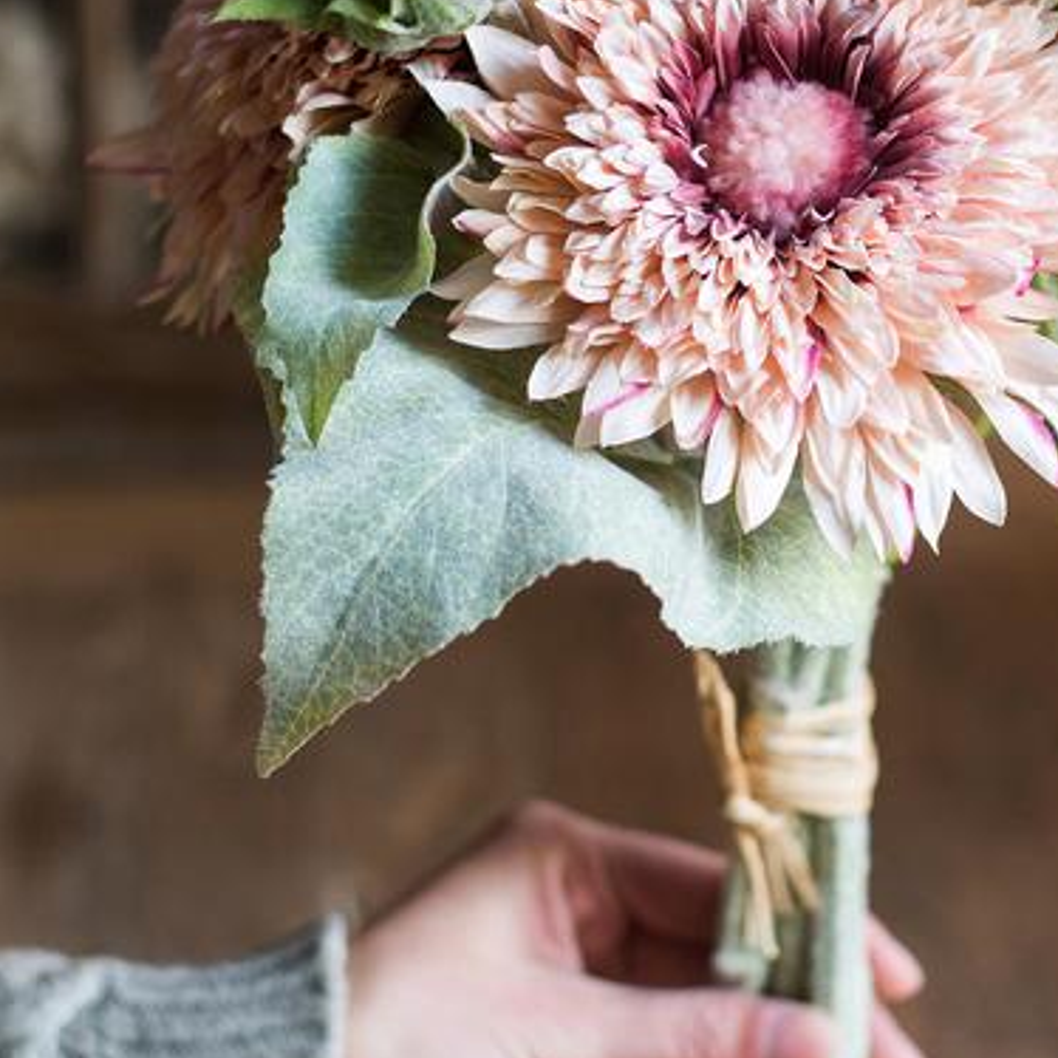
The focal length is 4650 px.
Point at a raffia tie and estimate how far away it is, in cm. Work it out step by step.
Pixel: (782, 787)
Opposite edges: (770, 960), (787, 705)
Size in pixels = √((787 − 770)² + (960 − 705)²) = 256 px
Physical size ≈ 4.8 cm
Distance = focal length × physical size / size in pixels = 4650 × 4.8 / 256 = 87.2 cm
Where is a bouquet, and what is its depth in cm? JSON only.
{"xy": [790, 247], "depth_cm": 76.5}
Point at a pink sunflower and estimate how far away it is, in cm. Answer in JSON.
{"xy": [799, 205], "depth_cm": 76.8}
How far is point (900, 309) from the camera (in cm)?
76.4
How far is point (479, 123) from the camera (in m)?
0.768
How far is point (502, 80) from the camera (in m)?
0.774
